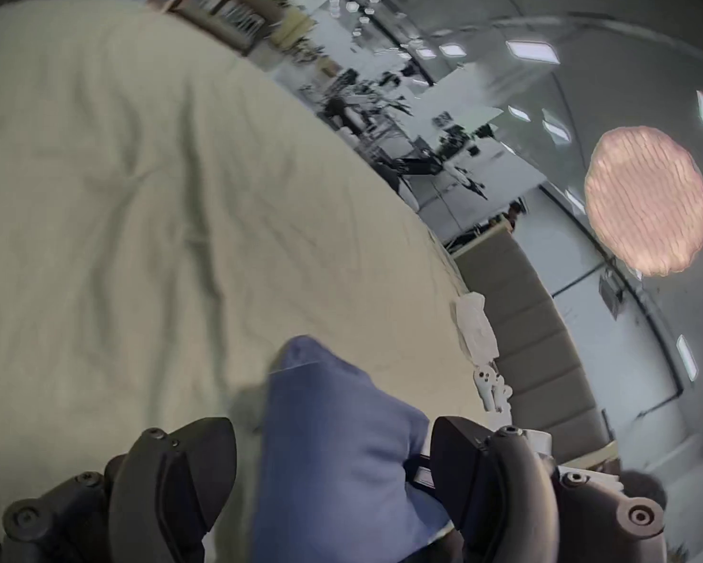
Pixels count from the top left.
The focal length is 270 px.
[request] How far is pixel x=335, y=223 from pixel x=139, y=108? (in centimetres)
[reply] approximately 35.2 centimetres
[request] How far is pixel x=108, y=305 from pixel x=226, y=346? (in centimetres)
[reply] approximately 9.2 centimetres
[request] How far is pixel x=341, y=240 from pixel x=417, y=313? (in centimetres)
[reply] approximately 23.4 centimetres
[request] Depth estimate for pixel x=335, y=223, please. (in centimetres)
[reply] approximately 45.7 centimetres
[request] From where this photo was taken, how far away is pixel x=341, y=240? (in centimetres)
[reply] approximately 43.7 centimetres
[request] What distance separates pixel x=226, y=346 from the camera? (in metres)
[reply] approximately 0.185 metres
